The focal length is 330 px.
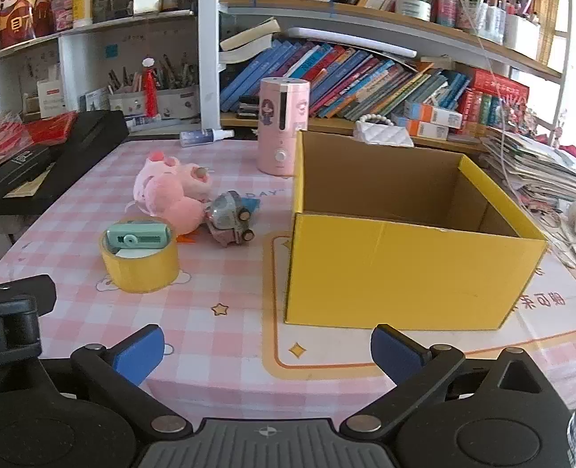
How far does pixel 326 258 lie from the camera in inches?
10.00

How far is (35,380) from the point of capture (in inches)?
2.28

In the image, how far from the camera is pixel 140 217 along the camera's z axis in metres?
0.435

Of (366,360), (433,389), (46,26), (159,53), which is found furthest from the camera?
(159,53)

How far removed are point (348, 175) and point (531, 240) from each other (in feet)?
0.840

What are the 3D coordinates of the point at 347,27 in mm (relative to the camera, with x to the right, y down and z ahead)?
(161, -530, 725)

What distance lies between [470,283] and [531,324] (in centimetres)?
15.2

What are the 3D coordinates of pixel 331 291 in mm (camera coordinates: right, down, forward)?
(36, 47, 272)

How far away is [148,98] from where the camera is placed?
660 millimetres

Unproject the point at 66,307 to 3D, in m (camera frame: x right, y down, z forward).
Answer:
(-0.228, 0.074, 0.282)

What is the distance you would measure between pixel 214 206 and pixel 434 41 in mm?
816

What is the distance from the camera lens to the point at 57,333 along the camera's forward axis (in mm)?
254

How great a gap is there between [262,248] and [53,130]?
60.7cm

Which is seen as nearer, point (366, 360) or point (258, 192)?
point (366, 360)

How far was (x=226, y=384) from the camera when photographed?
241 millimetres

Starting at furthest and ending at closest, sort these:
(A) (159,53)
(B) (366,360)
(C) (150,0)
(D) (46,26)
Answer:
(A) (159,53) > (D) (46,26) > (C) (150,0) > (B) (366,360)

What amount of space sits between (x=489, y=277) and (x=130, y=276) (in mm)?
342

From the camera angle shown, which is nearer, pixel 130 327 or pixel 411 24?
pixel 130 327

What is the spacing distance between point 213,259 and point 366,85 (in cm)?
61.2

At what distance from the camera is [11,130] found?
59.4cm

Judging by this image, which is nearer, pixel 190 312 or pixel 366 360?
pixel 366 360

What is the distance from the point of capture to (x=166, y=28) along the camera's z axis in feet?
2.675

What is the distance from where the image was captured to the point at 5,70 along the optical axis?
2.381 feet
